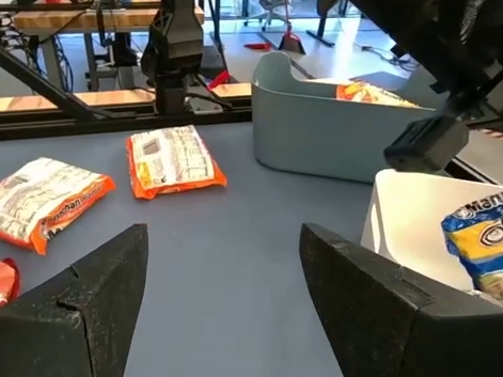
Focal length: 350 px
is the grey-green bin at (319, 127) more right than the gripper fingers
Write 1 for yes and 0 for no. 1
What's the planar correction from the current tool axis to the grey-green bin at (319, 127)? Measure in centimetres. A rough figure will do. Shift 13cm right and 3cm down.
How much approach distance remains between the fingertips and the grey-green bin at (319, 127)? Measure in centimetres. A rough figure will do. I'd say 31cm.
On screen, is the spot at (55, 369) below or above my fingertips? In the shot, the spot at (55, 369) is below the fingertips.
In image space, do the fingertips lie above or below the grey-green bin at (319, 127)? In the picture, the fingertips are below the grey-green bin at (319, 127).
